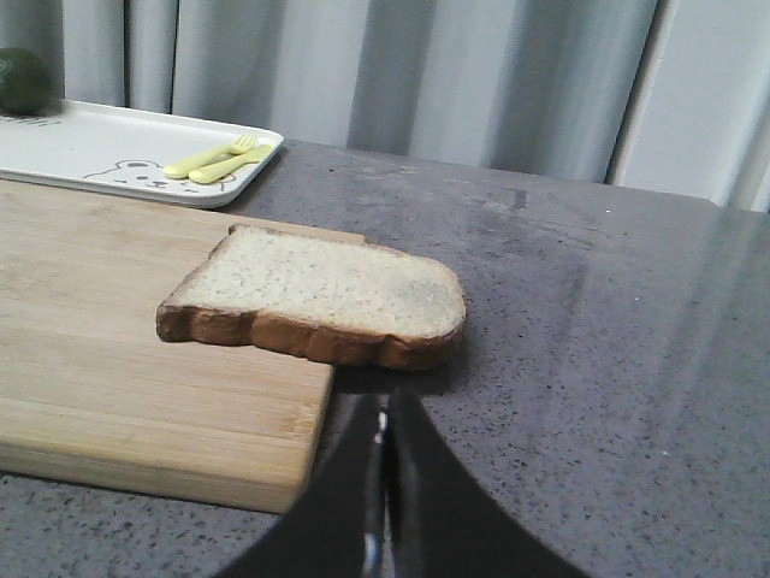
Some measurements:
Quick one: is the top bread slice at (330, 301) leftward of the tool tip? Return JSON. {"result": true}
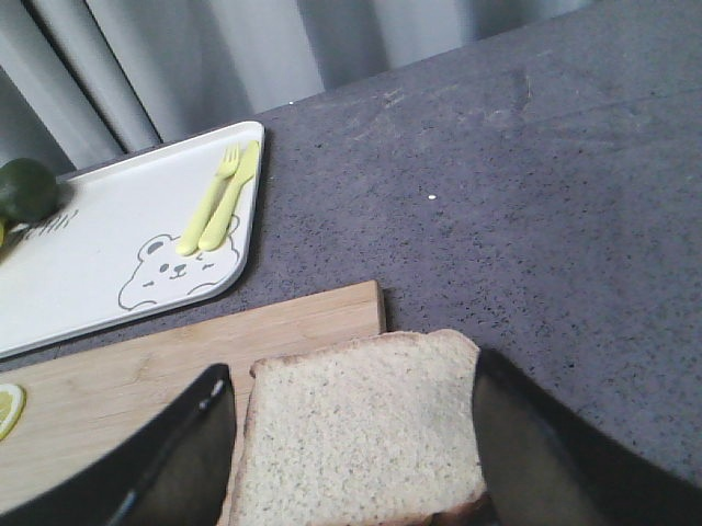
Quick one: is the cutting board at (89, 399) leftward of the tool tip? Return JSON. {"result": true}
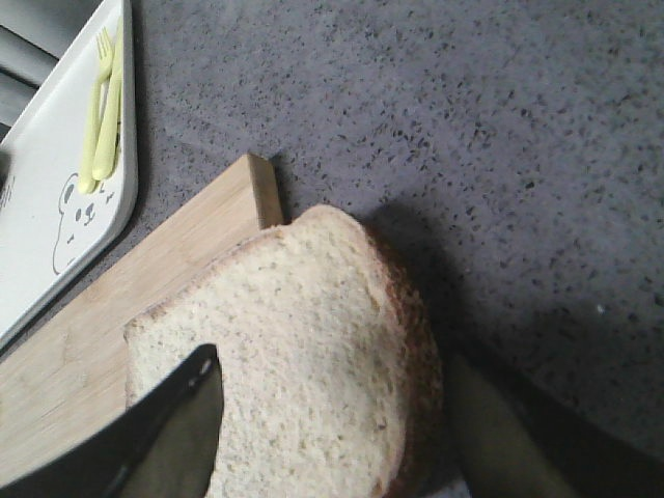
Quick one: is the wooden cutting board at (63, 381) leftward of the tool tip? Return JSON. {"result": true}
